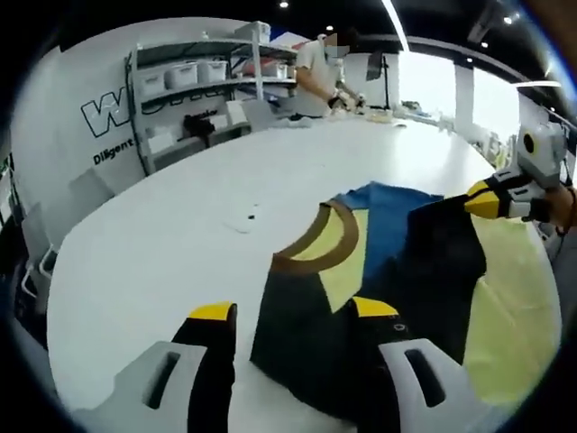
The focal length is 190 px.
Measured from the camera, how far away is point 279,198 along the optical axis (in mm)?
321

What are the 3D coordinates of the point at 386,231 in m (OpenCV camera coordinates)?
(0.120, 0.019, 0.224)

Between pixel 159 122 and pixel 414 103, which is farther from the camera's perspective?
pixel 414 103

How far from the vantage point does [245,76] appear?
208.5 cm

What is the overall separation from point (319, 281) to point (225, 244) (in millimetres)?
131

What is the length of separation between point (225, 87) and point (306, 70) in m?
1.673

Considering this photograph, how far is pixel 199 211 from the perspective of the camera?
313mm

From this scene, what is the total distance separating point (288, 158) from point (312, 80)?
987 millimetres

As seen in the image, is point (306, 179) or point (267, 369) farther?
point (306, 179)

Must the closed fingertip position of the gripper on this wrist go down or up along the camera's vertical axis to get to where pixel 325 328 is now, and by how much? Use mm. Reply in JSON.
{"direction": "down", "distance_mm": 41}

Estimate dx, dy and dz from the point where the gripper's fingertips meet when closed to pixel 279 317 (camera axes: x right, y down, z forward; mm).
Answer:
(-8, 36, 24)

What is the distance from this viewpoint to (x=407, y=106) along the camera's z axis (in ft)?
9.509

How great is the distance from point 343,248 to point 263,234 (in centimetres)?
10.4

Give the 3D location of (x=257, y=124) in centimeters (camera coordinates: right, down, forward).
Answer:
(-35.2, -91.1, 173.2)

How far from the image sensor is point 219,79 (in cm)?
157.8

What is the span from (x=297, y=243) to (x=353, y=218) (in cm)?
8.6

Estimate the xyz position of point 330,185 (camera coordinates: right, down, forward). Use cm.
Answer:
(7.0, -5.7, 34.7)

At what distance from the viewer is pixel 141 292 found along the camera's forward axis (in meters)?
0.168

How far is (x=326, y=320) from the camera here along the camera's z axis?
0.462ft

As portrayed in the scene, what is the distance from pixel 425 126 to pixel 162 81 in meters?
2.351

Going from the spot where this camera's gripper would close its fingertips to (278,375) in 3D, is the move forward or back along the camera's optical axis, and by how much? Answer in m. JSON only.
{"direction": "back", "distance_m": 0.021}

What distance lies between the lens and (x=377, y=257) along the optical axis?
191 millimetres

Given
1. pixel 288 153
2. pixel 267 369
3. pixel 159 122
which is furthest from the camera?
pixel 159 122

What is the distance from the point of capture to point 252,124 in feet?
5.535

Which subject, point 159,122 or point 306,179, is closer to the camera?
point 306,179

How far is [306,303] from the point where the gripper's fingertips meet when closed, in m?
0.045

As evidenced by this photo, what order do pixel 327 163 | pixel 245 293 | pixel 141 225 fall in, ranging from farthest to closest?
pixel 327 163, pixel 141 225, pixel 245 293
